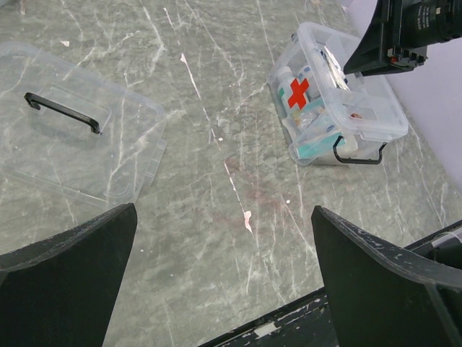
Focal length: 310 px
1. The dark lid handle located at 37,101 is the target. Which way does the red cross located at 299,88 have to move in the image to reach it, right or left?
left
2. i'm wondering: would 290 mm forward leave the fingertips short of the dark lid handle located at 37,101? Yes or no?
no
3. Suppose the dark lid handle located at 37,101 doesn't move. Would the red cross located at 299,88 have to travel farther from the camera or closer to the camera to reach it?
closer
